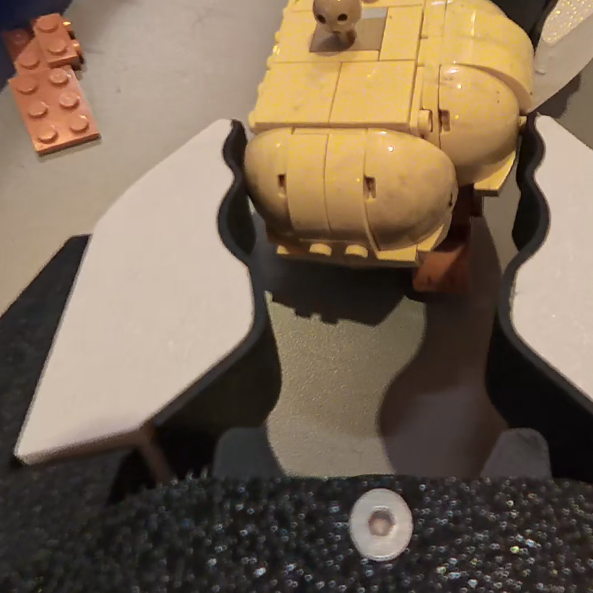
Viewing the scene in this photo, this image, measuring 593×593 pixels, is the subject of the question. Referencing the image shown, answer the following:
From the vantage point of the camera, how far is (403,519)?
56mm

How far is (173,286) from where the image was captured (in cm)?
8.5

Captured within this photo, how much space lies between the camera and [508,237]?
0.171 m

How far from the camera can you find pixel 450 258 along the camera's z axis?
139 millimetres

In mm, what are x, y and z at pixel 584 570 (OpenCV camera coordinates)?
(26, 23, 50)

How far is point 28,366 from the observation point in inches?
3.09

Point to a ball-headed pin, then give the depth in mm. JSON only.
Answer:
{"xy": [334, 5], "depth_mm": 98}

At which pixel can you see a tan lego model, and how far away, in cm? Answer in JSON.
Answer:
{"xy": [372, 100], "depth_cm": 10.1}

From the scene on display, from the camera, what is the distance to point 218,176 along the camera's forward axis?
10.3 cm

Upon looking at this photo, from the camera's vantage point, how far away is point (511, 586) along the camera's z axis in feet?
0.165

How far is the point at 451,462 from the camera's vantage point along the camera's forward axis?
0.157 meters
